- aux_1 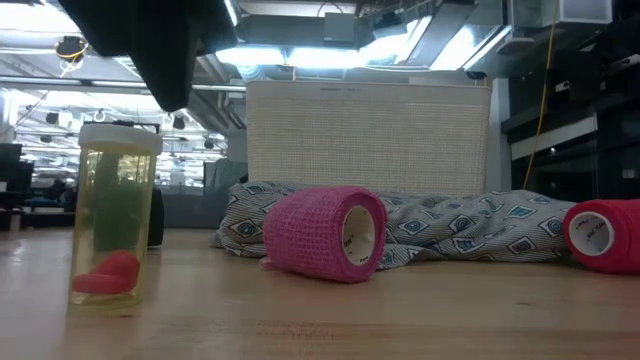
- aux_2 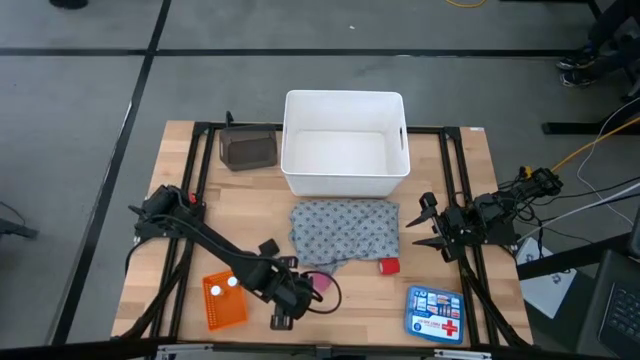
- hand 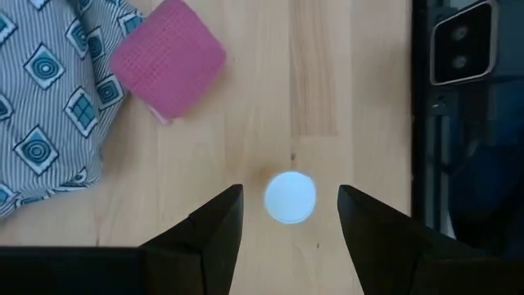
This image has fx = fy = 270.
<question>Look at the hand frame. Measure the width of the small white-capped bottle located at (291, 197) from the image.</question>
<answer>2.6 cm.</answer>
